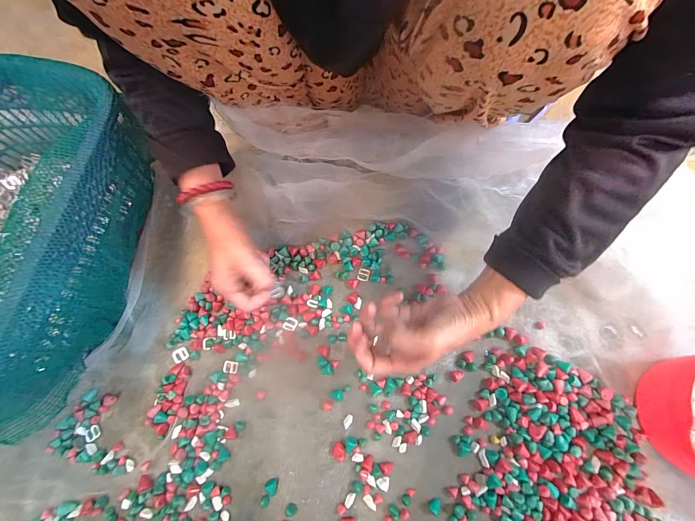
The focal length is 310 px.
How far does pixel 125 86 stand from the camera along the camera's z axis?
0.975 ft

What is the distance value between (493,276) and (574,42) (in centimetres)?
19.6

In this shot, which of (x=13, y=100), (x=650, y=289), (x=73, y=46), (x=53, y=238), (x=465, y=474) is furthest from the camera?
(x=73, y=46)

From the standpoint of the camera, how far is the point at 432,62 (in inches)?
7.37

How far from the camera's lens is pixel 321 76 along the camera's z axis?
0.33m

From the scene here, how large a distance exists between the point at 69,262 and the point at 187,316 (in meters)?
0.14

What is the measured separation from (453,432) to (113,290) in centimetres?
48.2

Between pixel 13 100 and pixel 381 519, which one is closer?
pixel 381 519

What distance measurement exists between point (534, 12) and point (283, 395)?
1.374ft

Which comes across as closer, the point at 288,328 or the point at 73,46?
the point at 288,328

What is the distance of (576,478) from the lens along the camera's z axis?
34.9 centimetres

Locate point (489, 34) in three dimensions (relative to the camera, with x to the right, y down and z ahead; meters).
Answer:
(0.065, -0.104, 0.141)

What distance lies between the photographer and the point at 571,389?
14.84 inches

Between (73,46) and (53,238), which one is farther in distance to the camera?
(73,46)

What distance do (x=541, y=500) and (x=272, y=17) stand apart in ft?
1.71

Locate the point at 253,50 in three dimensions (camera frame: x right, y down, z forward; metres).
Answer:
(-0.064, -0.144, 0.209)

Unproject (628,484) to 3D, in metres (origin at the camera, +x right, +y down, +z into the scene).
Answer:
(0.314, 0.251, 0.341)

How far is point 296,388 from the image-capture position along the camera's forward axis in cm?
40.0

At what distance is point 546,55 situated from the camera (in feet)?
0.48

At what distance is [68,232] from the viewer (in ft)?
1.12

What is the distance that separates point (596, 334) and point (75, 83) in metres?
0.75

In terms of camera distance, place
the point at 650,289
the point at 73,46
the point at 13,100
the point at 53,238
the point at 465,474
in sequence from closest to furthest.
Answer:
the point at 53,238 < the point at 465,474 < the point at 650,289 < the point at 13,100 < the point at 73,46

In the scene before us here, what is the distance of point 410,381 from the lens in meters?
0.40
